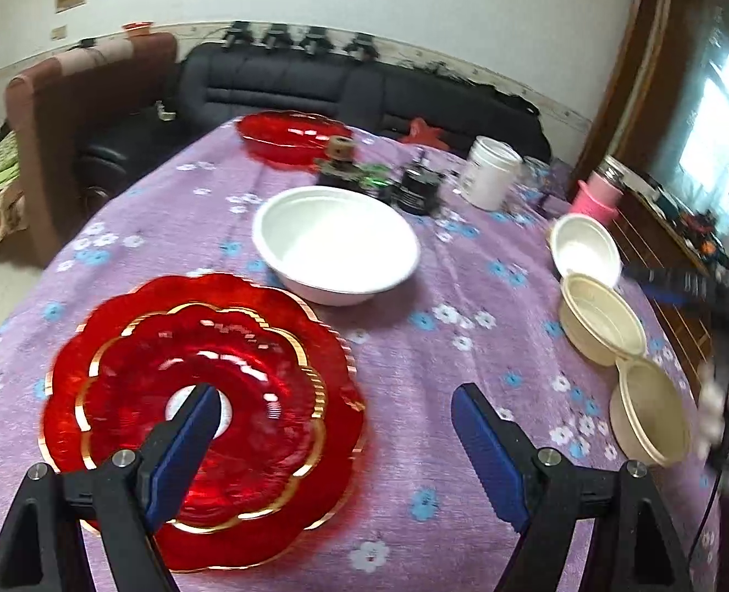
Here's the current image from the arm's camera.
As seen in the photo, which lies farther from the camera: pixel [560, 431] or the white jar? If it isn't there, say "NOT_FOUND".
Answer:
the white jar
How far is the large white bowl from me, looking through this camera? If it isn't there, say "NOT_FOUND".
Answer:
roughly 35.3 cm
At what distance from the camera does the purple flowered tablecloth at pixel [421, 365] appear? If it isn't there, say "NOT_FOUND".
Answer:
roughly 28.1 cm
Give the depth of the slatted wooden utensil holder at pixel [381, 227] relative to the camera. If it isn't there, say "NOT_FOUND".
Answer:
NOT_FOUND
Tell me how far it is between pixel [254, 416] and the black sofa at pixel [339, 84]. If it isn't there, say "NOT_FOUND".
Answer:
roughly 141.7 cm
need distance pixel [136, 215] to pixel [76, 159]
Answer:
roughly 108.4 cm
